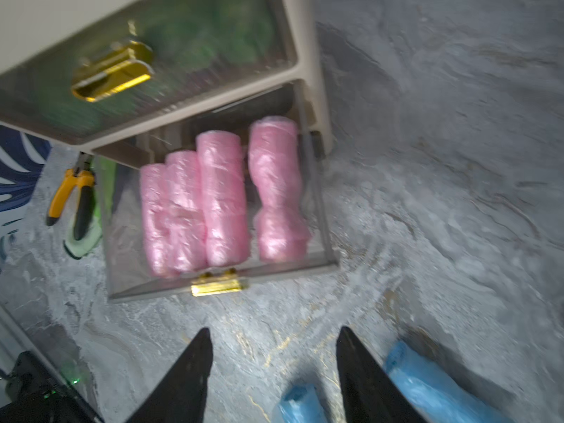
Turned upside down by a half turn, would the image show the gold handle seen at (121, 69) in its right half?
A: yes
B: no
A
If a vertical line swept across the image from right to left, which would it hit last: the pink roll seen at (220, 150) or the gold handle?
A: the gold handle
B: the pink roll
A
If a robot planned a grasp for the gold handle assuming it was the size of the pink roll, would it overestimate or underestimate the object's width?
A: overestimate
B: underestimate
A
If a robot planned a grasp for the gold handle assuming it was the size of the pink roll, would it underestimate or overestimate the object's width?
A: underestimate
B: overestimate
B
